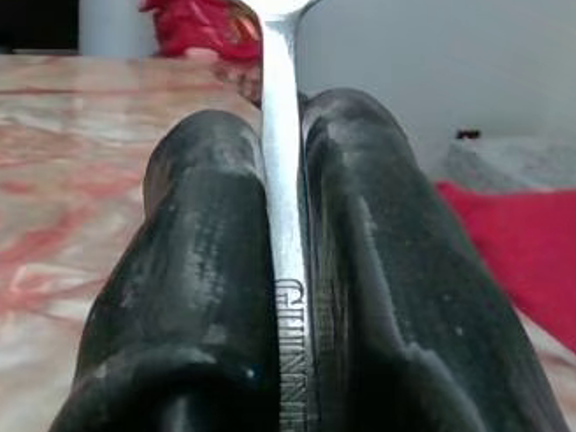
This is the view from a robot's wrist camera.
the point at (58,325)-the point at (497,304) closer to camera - The point at (497,304).
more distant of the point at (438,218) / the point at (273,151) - The point at (273,151).
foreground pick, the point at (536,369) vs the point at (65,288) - The point at (536,369).
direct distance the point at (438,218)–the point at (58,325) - 296 millimetres.
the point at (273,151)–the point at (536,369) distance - 42 millimetres.
